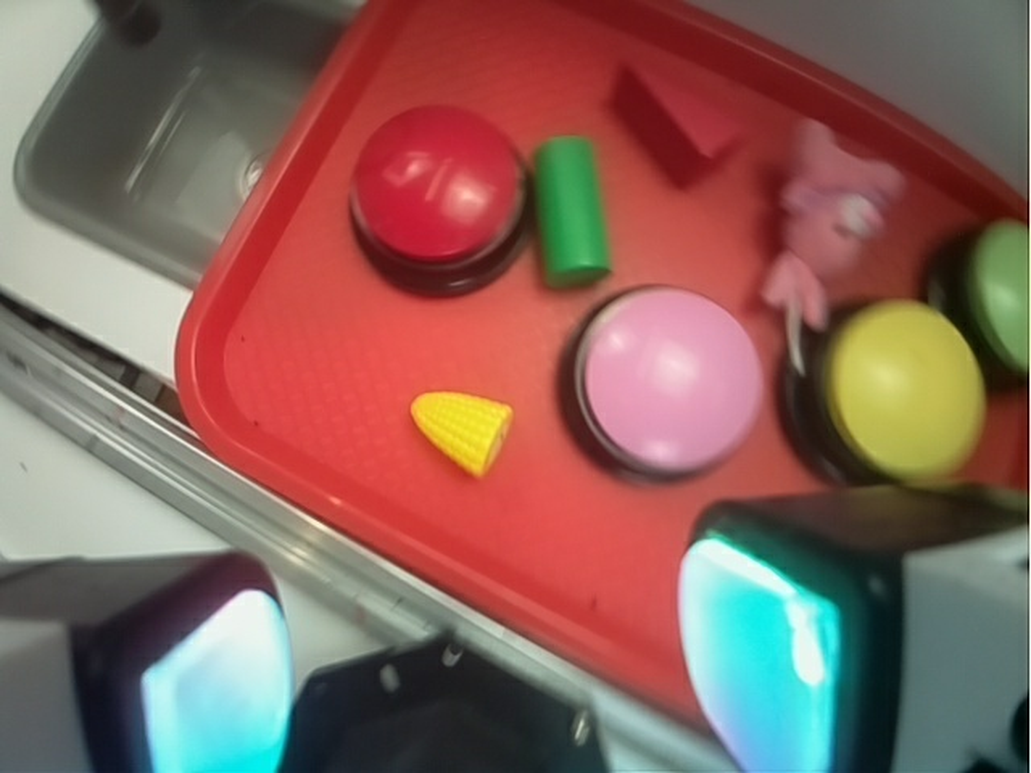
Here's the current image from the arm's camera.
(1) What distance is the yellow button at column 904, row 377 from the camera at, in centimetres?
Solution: 20.9 centimetres
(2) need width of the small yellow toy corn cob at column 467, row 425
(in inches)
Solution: 1.1 inches
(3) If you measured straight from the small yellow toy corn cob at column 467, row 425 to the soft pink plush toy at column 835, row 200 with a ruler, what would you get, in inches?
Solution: 7.4 inches
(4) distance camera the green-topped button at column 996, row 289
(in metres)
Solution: 0.219 metres
